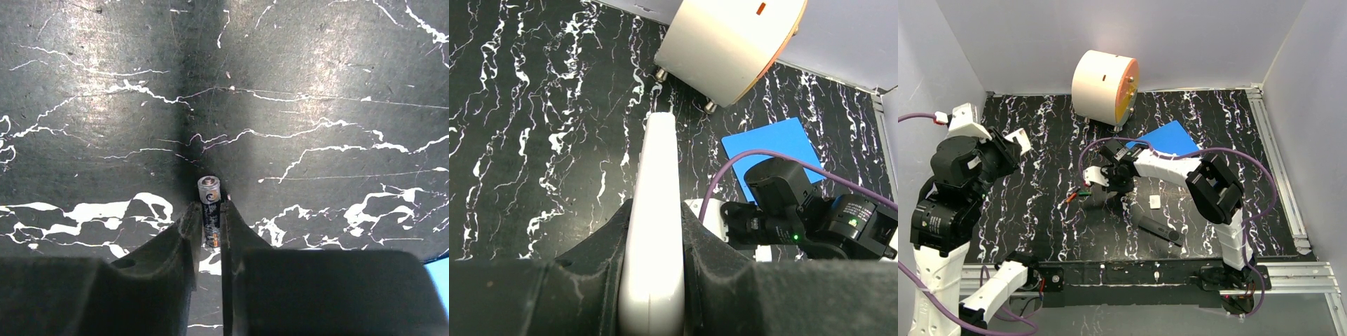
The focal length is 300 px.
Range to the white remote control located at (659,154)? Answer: roughly 13.3 centimeters
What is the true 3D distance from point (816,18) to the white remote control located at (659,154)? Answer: roughly 76.3 centimeters
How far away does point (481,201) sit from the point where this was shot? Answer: roughly 44.9 centimeters
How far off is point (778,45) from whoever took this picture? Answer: roughly 47.2 centimeters
